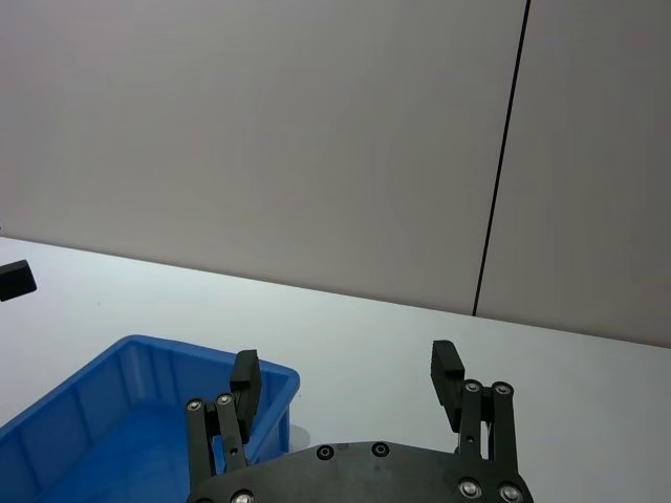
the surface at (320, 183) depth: 55.3 cm
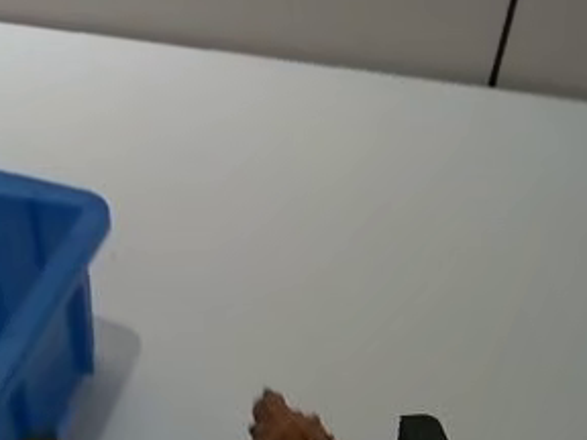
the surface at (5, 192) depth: 27.6 cm
